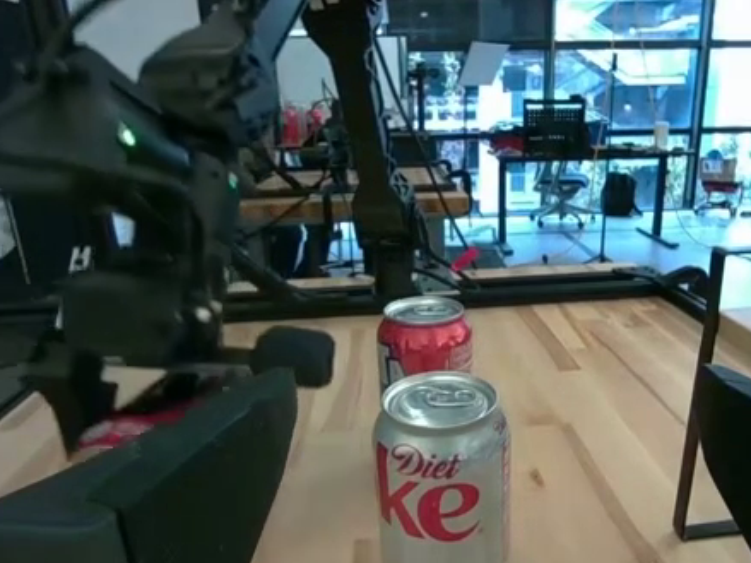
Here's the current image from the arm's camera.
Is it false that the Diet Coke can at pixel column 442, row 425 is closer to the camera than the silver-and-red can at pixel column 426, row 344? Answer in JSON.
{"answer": "no"}
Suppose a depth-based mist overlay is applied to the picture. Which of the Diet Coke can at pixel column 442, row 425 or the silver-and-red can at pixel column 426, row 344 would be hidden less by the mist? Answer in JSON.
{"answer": "the Diet Coke can"}
